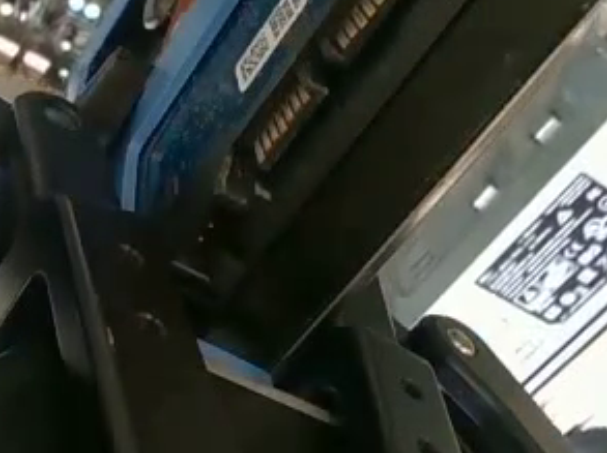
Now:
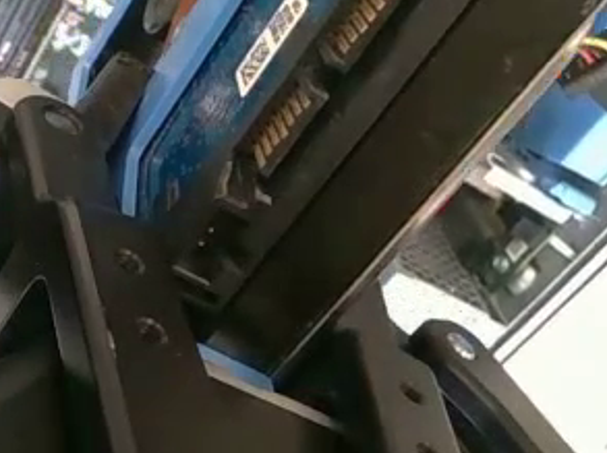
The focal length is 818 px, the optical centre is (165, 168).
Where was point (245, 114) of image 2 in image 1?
moved
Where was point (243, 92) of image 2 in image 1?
moved
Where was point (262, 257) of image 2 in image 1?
moved
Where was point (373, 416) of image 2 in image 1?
on the gripper
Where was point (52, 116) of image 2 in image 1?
on the gripper
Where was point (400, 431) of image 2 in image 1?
on the gripper
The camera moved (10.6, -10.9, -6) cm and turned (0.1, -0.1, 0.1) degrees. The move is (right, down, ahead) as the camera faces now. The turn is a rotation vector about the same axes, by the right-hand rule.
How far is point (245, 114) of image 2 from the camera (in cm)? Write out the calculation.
In image 1: it moved, so can't triangulate
Depth by eye ≈ 10.1 cm
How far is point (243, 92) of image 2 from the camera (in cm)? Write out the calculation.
In image 1: it moved, so can't triangulate
Depth by eye ≈ 10.5 cm
